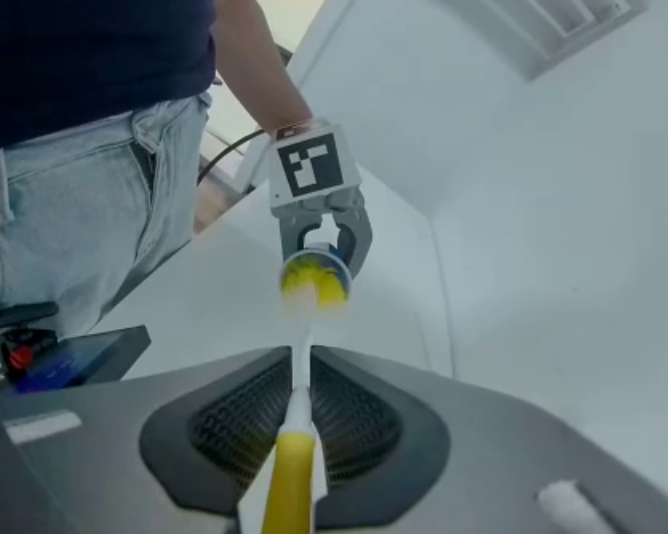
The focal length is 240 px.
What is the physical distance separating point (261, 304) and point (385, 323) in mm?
268

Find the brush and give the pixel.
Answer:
(288,499)

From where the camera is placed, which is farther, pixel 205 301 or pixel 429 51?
pixel 429 51

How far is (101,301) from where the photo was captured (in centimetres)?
19.1

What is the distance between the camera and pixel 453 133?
107.0 centimetres

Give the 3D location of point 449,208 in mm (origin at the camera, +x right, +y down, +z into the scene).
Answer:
(512, -244, 996)

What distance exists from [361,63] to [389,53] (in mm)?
147

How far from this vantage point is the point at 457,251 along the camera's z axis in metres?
0.799

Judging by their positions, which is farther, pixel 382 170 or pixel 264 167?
pixel 264 167

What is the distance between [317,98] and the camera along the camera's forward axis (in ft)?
3.716

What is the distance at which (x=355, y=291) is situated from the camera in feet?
1.649

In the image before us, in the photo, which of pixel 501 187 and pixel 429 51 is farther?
pixel 429 51

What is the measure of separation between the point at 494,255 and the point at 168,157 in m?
0.766

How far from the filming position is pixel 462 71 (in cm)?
88.8

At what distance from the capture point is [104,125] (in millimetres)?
83

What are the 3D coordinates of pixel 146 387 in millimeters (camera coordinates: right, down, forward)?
(-59, 41, 62)

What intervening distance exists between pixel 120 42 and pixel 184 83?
53 millimetres

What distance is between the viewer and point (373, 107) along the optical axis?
1097mm
